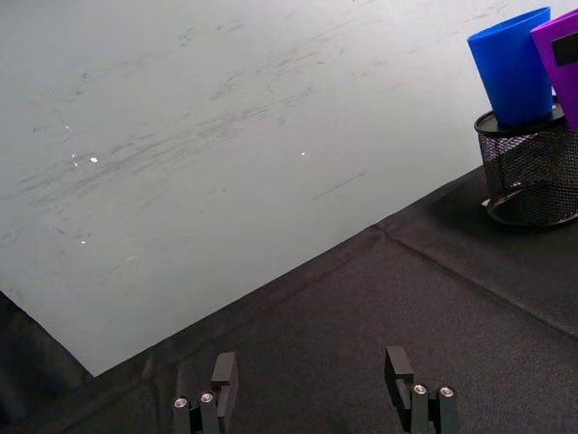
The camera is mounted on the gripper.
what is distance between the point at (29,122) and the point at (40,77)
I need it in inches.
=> 2.7 in
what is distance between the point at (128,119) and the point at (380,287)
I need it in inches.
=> 18.5 in
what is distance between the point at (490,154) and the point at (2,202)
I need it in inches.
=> 26.5 in
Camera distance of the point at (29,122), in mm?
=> 562 mm
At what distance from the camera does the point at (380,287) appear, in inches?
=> 14.3 in
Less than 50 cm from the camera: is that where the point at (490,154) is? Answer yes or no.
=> Yes
